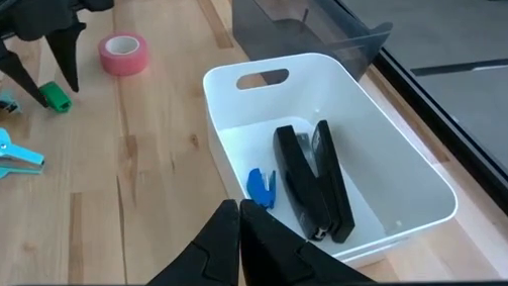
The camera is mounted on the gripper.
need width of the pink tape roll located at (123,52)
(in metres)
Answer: 0.060 metres
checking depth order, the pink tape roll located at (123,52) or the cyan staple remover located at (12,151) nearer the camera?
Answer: The cyan staple remover
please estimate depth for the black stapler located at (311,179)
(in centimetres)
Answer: 28.9 centimetres
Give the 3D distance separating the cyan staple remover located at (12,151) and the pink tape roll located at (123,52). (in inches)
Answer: 8.0 inches
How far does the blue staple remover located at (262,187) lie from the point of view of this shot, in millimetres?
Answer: 299 millimetres
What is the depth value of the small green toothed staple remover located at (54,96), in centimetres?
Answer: 36.9 centimetres
